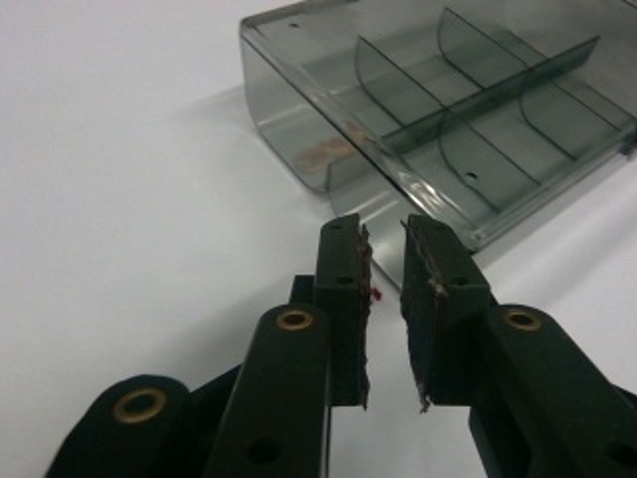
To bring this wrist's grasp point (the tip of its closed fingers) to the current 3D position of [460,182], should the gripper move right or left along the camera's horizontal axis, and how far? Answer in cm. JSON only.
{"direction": "right", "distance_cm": 4.7}

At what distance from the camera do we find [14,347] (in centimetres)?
14.1

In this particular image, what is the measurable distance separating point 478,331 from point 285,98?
0.382ft

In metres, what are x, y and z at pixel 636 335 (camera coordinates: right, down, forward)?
(0.120, 0.037, 0.156)

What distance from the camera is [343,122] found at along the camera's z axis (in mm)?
140

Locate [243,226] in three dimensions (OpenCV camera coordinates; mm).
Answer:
(-29, -5, 172)

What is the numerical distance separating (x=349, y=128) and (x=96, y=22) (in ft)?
0.605

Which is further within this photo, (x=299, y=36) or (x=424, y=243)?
(x=299, y=36)

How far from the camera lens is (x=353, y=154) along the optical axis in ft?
0.452

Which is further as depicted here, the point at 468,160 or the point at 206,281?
the point at 468,160

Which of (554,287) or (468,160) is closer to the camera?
(554,287)

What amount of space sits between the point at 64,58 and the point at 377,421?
22.4cm

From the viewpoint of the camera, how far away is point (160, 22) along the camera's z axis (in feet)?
0.803

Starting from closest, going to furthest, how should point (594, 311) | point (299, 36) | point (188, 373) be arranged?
point (188, 373) < point (594, 311) < point (299, 36)

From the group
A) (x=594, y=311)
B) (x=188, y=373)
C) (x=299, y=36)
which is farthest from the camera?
(x=299, y=36)

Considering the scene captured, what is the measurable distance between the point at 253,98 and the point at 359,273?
5.08 inches

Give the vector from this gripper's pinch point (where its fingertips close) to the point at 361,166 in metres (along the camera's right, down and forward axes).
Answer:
(-0.002, -0.031, 0.024)

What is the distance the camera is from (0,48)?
222mm

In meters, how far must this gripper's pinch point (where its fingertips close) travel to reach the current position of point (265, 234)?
0.069

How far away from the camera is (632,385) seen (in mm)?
144

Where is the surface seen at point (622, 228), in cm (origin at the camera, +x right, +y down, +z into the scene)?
(13.5, -0.5, 18.4)

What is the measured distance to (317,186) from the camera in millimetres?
175

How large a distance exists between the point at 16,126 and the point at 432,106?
0.191 metres

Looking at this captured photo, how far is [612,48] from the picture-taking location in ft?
0.710

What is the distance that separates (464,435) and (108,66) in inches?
8.99

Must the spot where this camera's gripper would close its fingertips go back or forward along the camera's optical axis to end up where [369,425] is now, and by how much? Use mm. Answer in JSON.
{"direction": "forward", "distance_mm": 20}

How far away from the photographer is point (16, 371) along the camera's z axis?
13.7cm
